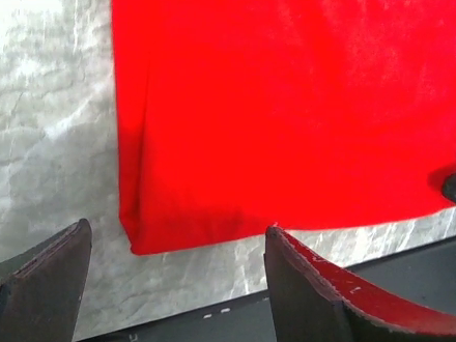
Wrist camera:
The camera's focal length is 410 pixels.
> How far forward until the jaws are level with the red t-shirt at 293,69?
~8.4 centimeters
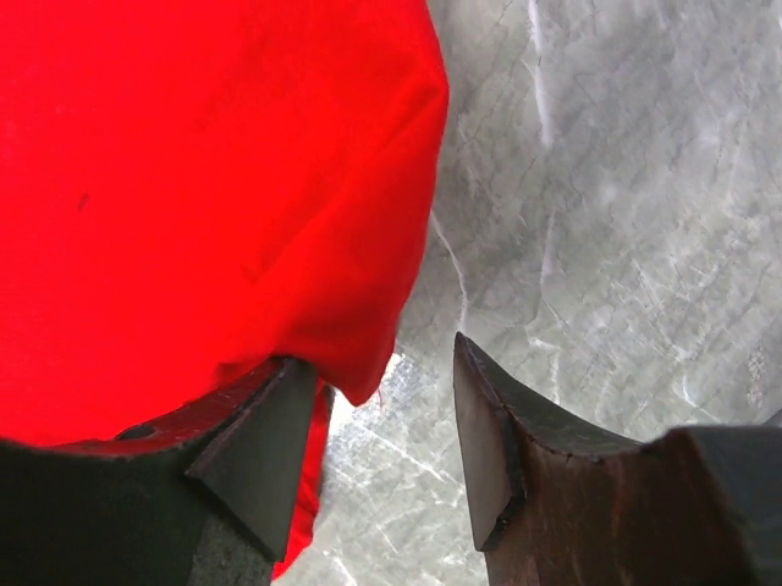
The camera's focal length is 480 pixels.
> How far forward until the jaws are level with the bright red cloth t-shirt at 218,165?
~5.0 centimeters
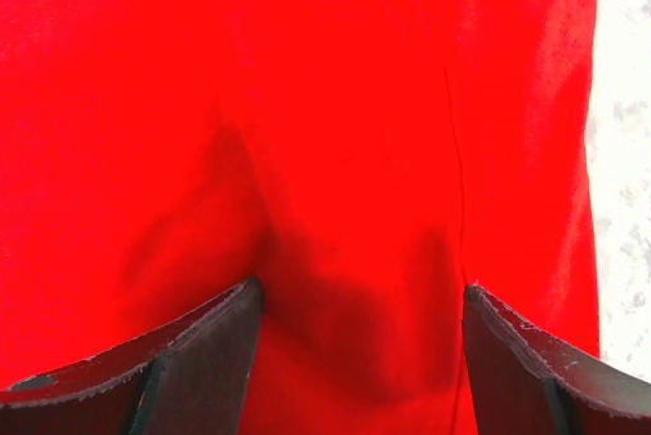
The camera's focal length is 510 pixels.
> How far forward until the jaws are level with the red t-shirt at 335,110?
~4.6 centimeters
